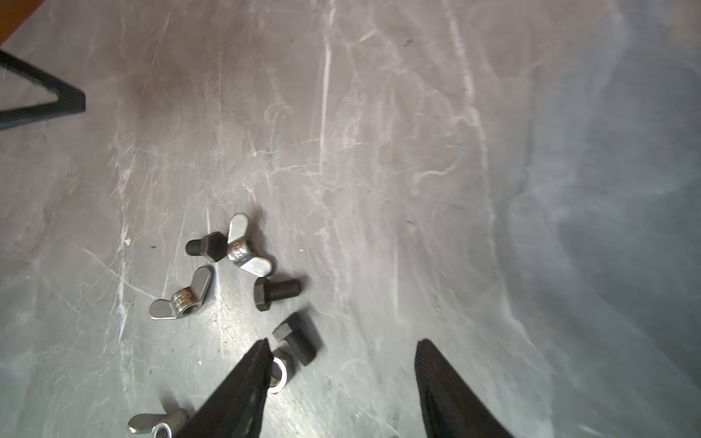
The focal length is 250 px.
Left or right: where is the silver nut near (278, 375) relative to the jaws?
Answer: left
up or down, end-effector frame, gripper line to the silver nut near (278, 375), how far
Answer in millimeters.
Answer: 95 millimeters down
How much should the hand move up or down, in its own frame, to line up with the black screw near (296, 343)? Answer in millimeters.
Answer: 72 millimeters down
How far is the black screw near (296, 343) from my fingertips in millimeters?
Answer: ~98 millimeters
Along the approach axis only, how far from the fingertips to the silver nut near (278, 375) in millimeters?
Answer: ~50 millimeters
